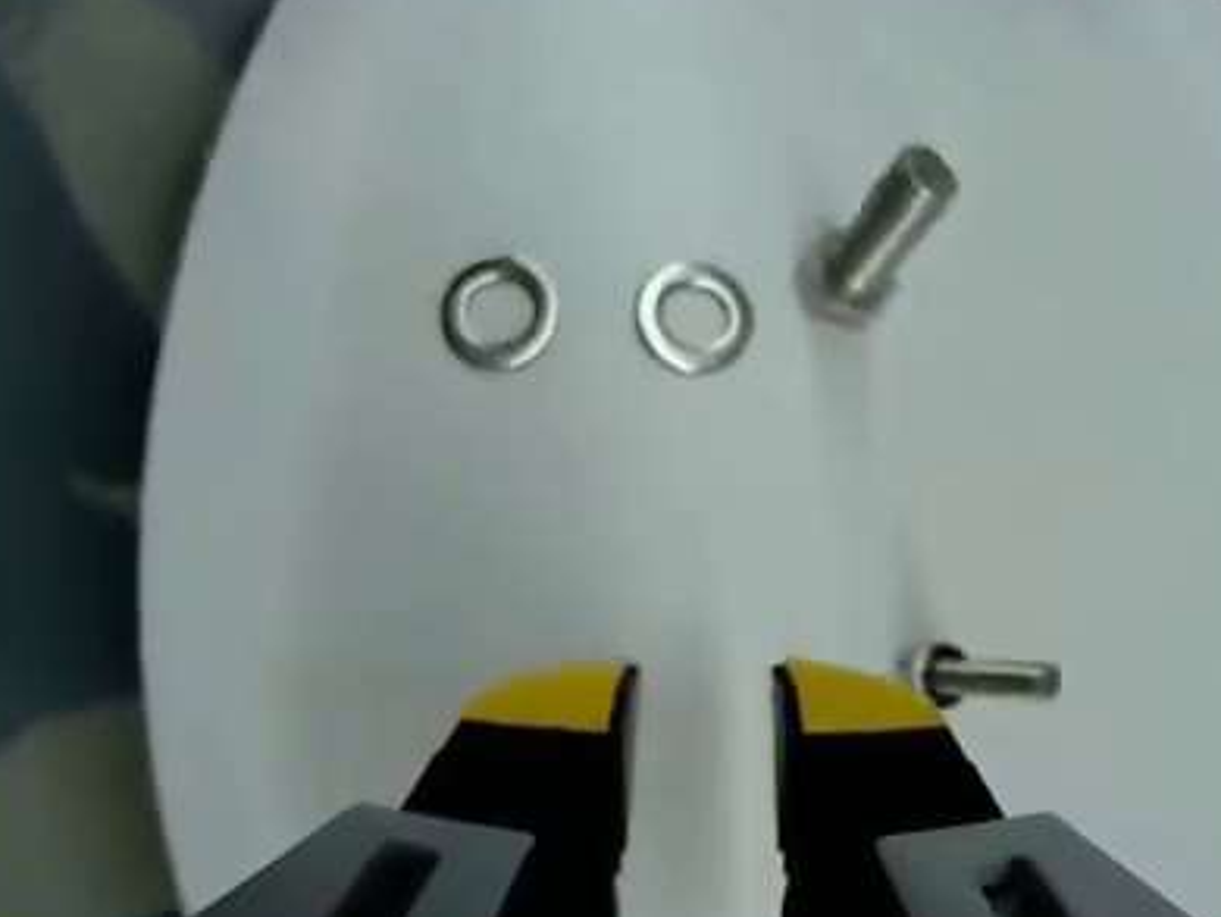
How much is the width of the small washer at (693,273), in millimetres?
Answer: 35mm
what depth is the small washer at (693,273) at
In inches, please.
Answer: 8.1in
